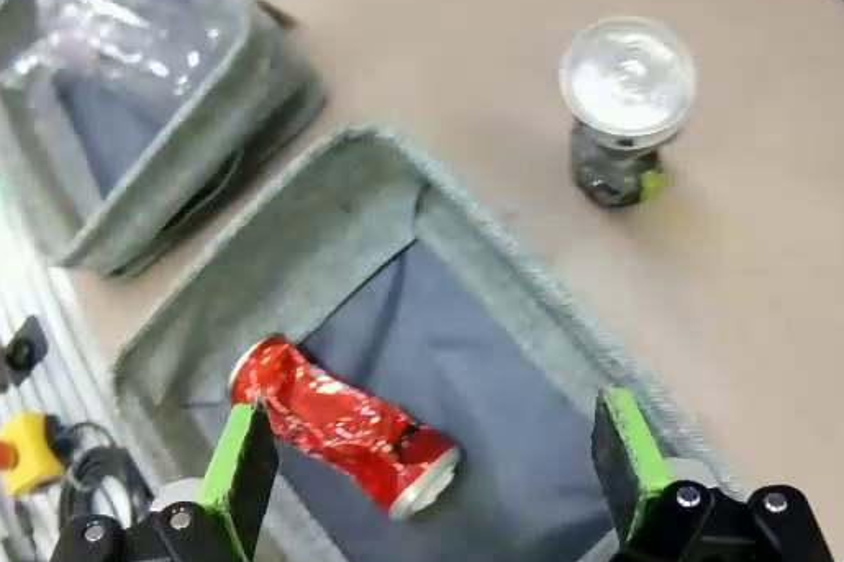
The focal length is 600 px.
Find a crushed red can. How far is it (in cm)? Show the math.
Location: (341, 423)
Opposite edges: (321, 460), (363, 390)
Apparent size = √((363 - 321)² + (460 - 390)²) = 82 px
True size ≈ 4.4 cm
Depth = focal length · true size / apparent size = 600 · 4.4 / 82 = 32.2 cm
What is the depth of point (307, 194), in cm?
32.1
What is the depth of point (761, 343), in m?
0.296
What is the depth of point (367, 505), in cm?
32.5
